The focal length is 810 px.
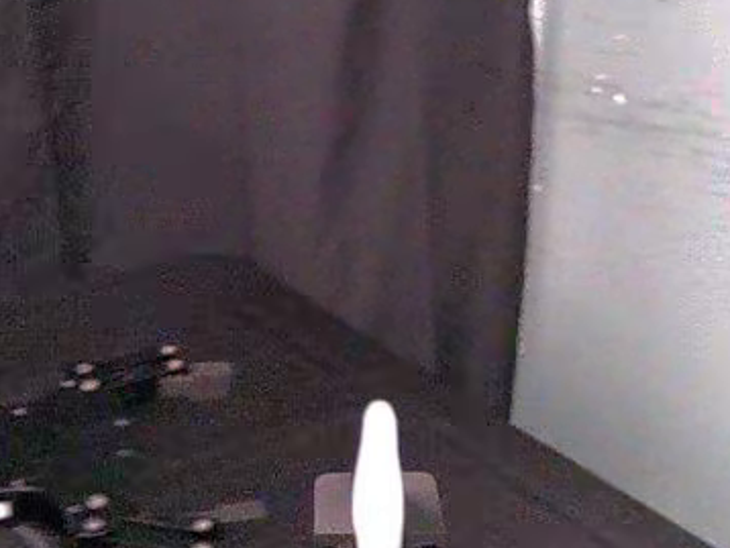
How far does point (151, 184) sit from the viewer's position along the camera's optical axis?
80.1cm

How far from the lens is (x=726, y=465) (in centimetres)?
81.3

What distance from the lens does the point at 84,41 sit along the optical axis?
0.704 metres

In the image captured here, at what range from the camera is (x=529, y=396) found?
99.5cm

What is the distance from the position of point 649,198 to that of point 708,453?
0.257 meters

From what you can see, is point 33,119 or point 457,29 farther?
point 457,29

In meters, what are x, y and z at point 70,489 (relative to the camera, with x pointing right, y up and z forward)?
(-0.118, -0.086, 0.323)

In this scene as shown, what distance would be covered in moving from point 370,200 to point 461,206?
102 mm

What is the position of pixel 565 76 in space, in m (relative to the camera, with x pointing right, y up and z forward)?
(0.212, 0.209, 0.845)

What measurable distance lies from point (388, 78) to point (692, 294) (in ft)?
1.215

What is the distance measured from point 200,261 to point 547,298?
1.295ft

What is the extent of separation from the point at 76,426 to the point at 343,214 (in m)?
0.571

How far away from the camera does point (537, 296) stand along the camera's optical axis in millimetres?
949

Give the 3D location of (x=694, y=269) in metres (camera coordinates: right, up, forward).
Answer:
(0.313, 0.005, 0.786)

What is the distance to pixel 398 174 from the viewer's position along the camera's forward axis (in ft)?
2.921

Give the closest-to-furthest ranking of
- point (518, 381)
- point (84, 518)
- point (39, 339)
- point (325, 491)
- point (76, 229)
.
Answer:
point (325, 491) → point (84, 518) → point (39, 339) → point (76, 229) → point (518, 381)

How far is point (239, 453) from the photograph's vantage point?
0.549m

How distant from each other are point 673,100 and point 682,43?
53mm

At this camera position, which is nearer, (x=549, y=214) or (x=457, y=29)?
(x=457, y=29)

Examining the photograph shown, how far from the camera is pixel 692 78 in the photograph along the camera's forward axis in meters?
0.738

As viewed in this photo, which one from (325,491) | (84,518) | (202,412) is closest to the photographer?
(325,491)

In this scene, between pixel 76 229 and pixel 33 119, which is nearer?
pixel 33 119

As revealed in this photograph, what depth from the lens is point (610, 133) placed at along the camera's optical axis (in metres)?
0.820
